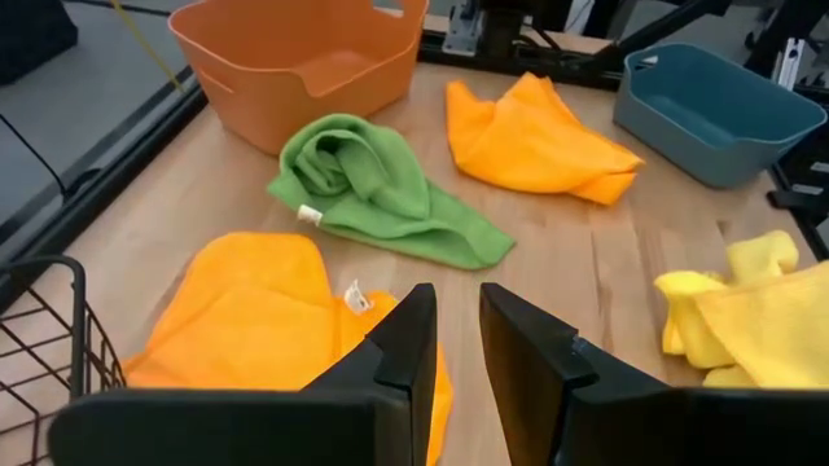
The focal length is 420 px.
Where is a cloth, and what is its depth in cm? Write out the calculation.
Pixel: (352, 176)
Opposite edges: (282, 152), (501, 231)
Apparent size = sqrt((501 - 282)^2 + (231 - 152)^2) = 233 px
Actual size: about 22.8 cm
Depth = focal length * actual size / apparent size = 420 * 22.8 / 233 = 41.1 cm
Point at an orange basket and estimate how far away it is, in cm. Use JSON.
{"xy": [308, 58], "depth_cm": 62.0}
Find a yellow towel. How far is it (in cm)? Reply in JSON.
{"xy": [746, 325], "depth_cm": 29.4}
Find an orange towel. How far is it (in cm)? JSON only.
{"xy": [254, 330], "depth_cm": 32.1}
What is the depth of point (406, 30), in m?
0.557
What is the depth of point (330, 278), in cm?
37.9
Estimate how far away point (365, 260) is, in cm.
39.5
